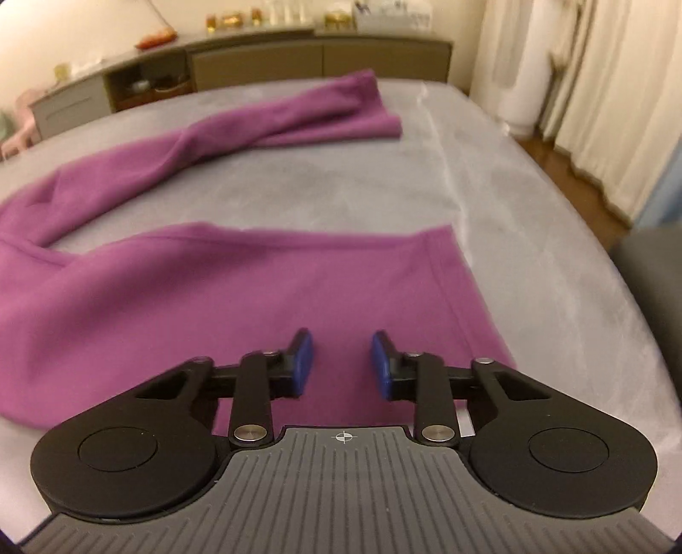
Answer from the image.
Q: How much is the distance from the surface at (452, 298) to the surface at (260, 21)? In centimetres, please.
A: 166.3cm
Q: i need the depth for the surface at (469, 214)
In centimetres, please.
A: 26.6cm
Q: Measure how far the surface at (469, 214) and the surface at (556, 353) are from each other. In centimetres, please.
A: 14.1cm
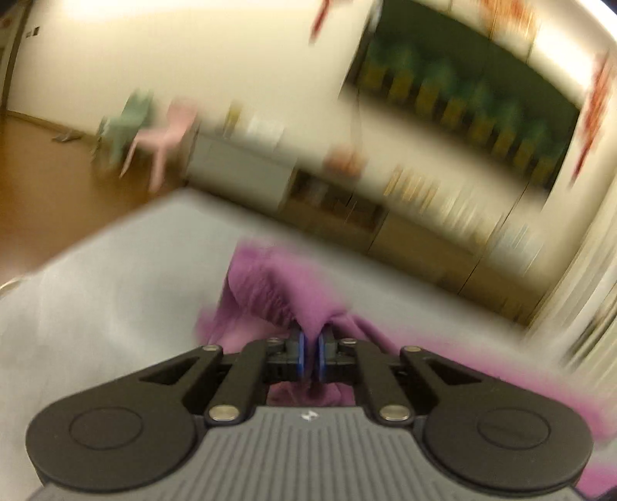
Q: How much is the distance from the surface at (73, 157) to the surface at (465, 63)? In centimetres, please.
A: 264.3cm
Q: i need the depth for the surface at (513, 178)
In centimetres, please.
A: 132.3cm
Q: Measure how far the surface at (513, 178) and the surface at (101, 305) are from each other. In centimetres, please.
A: 185.2cm
